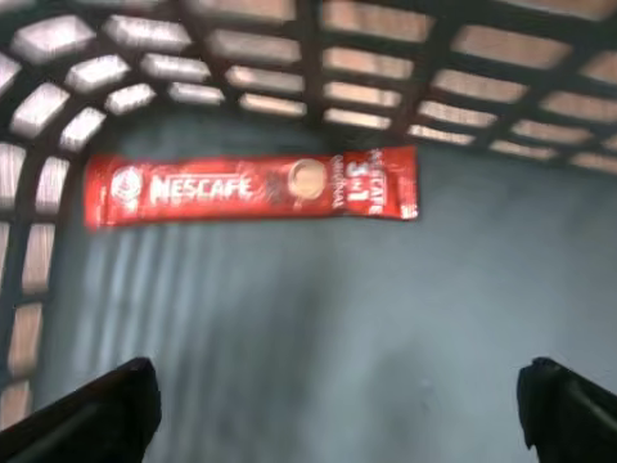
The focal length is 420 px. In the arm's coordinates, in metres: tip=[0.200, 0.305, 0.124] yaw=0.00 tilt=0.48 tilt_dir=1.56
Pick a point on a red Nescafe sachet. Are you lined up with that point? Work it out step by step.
Red Nescafe sachet: pixel (255, 188)
Spot straight below the gripper: (341, 307)
Gap right in the picture ≈ -0.039 m
Gap up in the picture ≈ 0.056 m
Picture right, in the arm's axes = (cos(yaw), sin(yaw)) = (cos(0.00), sin(0.00)) = (1.000, 0.000)
Picture up, in the arm's axes = (-sin(yaw), cos(yaw)) = (0.000, 1.000)
Move = gap right × picture right + gap up × picture up = -0.039 × (1.000, 0.000) + 0.056 × (0.000, 1.000) = (-0.039, 0.056) m
Target = tip + move = (0.200, 0.305) + (-0.039, 0.056) = (0.161, 0.361) m
Length of the move = √((-0.039)² + 0.056²) = 0.068 m
Lined up (within 0.02 m)? 0.068 ≥ 0.02, so no
